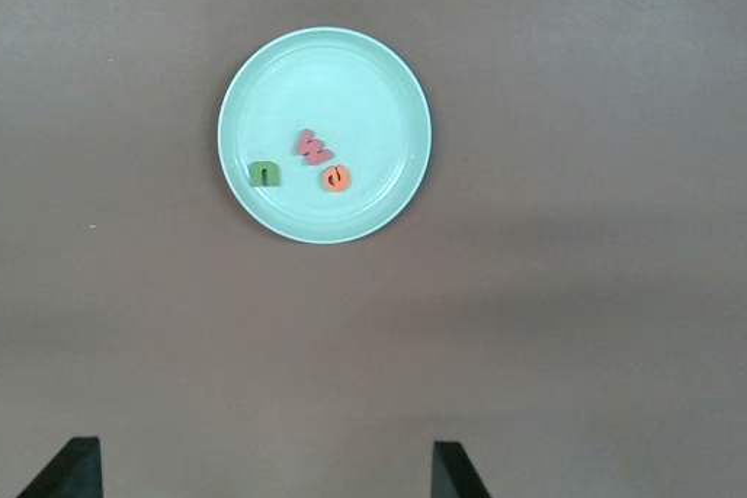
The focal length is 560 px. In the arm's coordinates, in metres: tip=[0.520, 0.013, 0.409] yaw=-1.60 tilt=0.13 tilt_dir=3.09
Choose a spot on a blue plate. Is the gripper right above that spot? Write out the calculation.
Blue plate: pixel (326, 80)
Where the gripper would land: (294, 210)
Offset right in the picture ~ 0.032 m
Offset up in the picture ~ 0.123 m
Picture right, in the arm's axes = (cos(yaw), sin(yaw)) = (cos(-1.60), sin(-1.60)) = (-0.029, -1.000)
Picture up, in the arm's axes = (-sin(yaw), cos(yaw)) = (1.000, -0.029)
Move = offset right * picture right + offset up * picture up = 0.032 * (-0.029, -1.000) + 0.123 * (1.000, -0.029) = (0.122, -0.036) m
New position = tip + move = (0.520, 0.013) + (0.122, -0.036) = (0.642, -0.023) m
Length of the move = sqrt(0.122**2 + (-0.036)**2) = 0.127 m
Lined up (within 0.02 m)? 0.127 >= 0.02, so no
